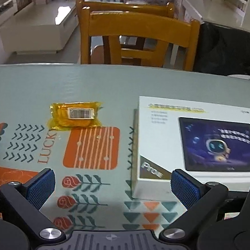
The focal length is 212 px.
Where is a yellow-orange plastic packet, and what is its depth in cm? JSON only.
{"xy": [75, 115], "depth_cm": 41.2}
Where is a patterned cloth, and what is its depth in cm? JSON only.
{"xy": [92, 148], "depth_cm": 40.3}
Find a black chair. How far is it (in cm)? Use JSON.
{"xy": [244, 54], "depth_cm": 62.8}
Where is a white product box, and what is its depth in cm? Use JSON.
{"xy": [198, 143], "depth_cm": 32.6}
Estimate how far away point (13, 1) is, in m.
2.82
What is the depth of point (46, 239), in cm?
5.4
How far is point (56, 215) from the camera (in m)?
0.31
